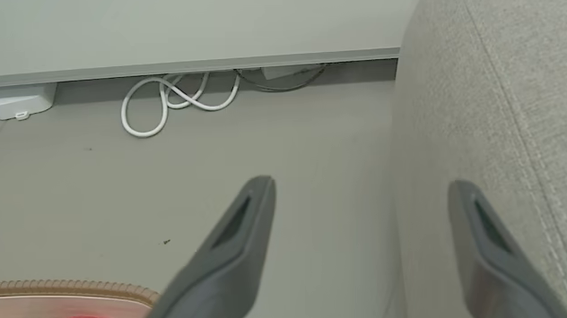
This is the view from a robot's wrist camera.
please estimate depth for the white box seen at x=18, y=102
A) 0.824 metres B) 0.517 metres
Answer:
A
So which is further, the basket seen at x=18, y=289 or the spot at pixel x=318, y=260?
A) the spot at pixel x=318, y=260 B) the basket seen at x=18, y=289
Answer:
A
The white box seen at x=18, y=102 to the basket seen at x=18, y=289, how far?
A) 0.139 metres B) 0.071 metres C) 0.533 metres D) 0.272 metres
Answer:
C
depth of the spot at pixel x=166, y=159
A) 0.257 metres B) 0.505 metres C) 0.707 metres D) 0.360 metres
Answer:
C
